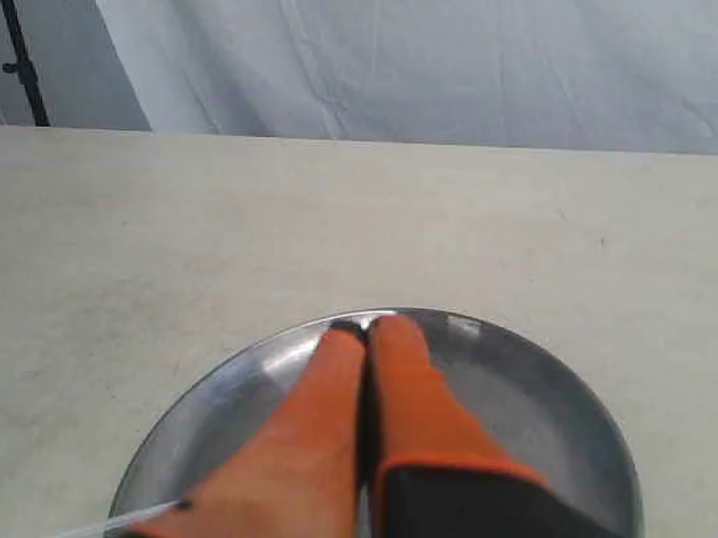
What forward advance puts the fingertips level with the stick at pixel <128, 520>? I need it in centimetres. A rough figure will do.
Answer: roughly 15cm
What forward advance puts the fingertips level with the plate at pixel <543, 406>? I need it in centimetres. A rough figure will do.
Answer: roughly 20cm
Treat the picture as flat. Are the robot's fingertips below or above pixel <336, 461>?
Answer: above
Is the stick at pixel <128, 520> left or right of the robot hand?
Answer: left
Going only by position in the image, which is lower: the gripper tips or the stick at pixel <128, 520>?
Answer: the stick at pixel <128, 520>
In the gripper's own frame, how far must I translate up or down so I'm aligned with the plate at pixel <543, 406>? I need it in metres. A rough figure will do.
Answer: 0.17m down
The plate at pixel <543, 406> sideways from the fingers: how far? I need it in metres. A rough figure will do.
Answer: 0.10m right
